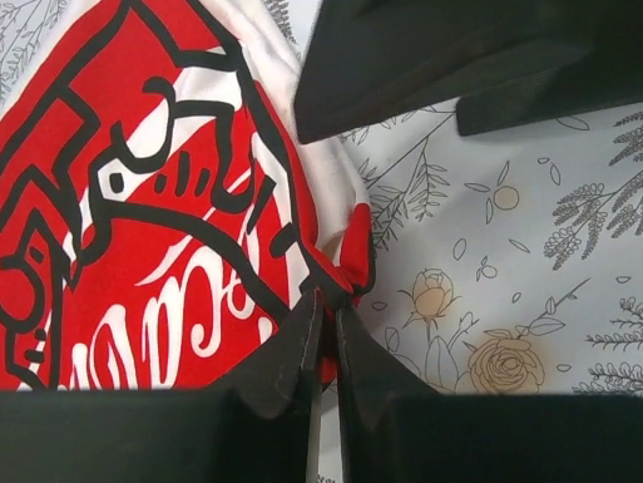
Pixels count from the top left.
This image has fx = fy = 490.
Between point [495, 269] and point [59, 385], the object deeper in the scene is point [59, 385].
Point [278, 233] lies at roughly 20.0 cm from the camera.
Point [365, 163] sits 20.4 cm from the camera.
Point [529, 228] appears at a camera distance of 18.0 cm.
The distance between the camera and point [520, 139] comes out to 18.1 cm.
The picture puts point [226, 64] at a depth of 20.5 cm.
